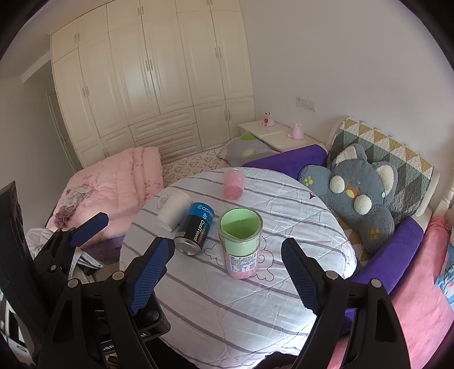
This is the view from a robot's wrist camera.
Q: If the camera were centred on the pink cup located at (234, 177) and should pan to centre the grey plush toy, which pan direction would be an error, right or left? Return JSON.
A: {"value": "left"}
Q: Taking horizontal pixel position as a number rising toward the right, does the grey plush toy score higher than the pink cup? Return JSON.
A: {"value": "yes"}
